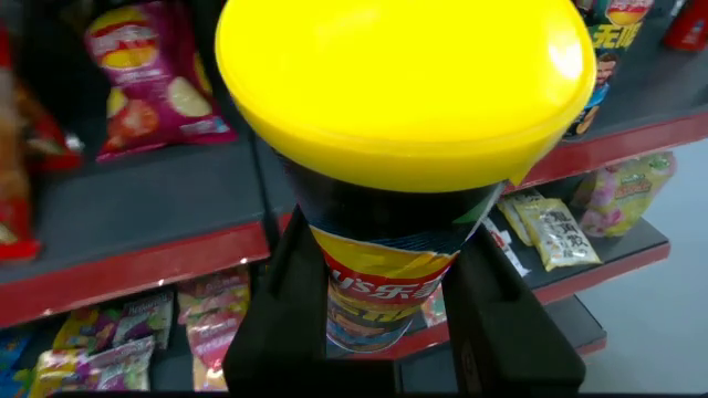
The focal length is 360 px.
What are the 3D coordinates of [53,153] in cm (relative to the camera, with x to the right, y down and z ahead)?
(-36.7, -6.2, 43.6)

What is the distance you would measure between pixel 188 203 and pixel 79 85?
269mm

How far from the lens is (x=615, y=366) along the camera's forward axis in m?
1.140

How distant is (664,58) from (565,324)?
0.796 meters

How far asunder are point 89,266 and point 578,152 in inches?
20.99

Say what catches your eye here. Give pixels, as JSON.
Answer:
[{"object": "yellow-lidded chip can", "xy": [404, 82]}]

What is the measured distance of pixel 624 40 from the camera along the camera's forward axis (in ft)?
1.236

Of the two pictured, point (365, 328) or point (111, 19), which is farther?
point (111, 19)

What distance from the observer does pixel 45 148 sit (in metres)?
0.431

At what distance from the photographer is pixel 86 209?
1.251 ft

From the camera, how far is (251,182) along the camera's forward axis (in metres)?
0.401

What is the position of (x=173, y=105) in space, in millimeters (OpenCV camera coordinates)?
(-219, -119, 433)

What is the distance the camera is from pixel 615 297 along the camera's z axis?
1.270m

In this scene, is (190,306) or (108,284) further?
(190,306)

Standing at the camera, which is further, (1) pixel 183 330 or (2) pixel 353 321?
(1) pixel 183 330

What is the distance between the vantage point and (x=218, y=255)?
0.353m

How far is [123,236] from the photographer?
34.7 centimetres
